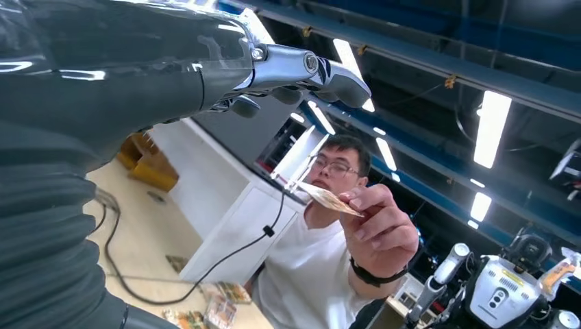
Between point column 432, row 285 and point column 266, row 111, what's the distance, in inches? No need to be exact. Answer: Straight line: 67 inches.
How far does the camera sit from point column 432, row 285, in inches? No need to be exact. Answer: About 69 inches.
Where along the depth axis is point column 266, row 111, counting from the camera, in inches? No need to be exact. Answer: Depth: 23 inches.
